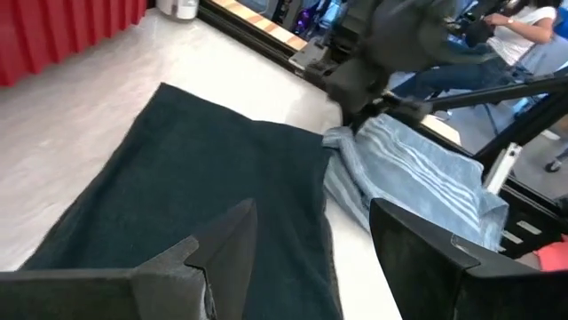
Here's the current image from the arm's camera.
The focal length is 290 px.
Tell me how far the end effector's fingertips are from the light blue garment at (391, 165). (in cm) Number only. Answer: 36.1
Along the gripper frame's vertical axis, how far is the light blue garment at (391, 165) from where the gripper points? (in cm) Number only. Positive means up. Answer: -9.8
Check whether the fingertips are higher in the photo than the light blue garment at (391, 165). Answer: no
